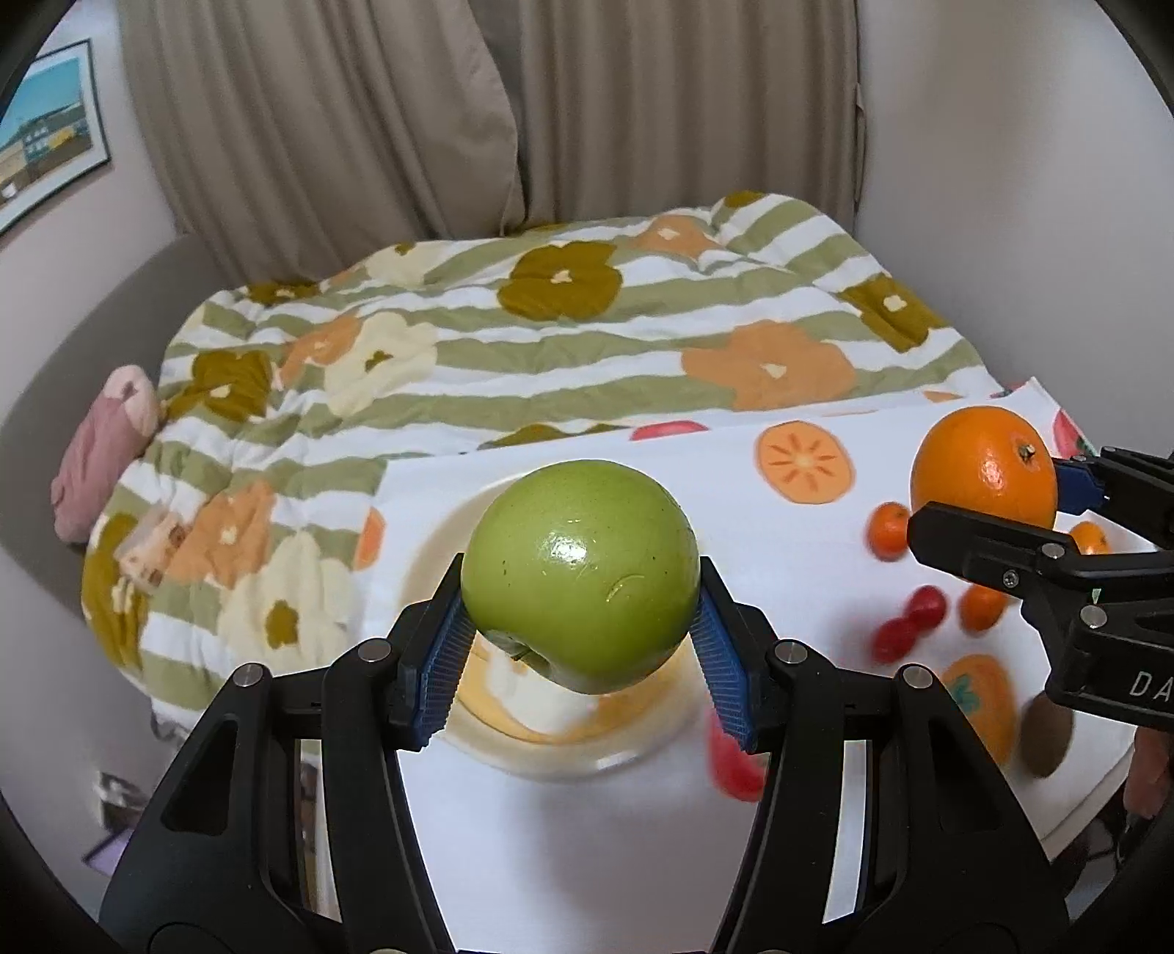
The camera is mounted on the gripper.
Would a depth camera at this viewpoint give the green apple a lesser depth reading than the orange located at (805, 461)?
yes

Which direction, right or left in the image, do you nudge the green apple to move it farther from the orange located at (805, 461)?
left

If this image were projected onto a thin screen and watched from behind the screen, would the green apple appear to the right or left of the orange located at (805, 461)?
right

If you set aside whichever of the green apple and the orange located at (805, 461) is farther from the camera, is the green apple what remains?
yes

